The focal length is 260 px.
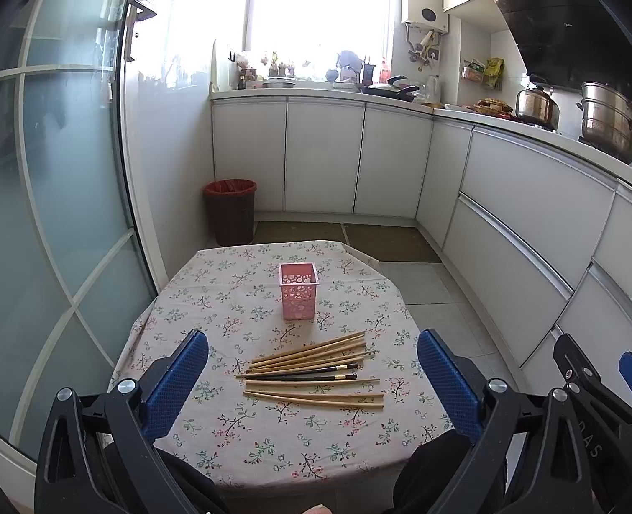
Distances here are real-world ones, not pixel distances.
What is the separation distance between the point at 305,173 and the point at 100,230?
1128 millimetres

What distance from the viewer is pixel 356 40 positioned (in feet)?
4.58

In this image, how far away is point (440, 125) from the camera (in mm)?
1126

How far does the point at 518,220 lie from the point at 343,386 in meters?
0.77

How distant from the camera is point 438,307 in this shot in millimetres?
973

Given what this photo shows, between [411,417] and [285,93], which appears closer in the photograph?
[411,417]

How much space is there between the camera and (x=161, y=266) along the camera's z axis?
2.008 feet

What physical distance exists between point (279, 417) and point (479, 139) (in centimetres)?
114.7

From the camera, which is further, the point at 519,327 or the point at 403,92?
the point at 403,92

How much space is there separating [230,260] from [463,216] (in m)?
0.97

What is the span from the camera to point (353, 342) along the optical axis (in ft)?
1.64

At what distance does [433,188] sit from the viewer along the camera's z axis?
4.207 feet

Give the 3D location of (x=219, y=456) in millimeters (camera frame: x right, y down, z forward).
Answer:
(-144, 297, 279)

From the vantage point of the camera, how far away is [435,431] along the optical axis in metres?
0.33

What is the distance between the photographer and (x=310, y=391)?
400 mm

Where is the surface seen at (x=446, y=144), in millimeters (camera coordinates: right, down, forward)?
(660, -573, 1099)

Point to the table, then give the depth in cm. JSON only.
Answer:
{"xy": [272, 443], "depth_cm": 31.2}

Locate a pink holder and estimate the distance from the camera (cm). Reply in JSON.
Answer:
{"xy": [298, 291], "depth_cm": 50.3}

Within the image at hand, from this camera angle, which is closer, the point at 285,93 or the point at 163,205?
the point at 163,205
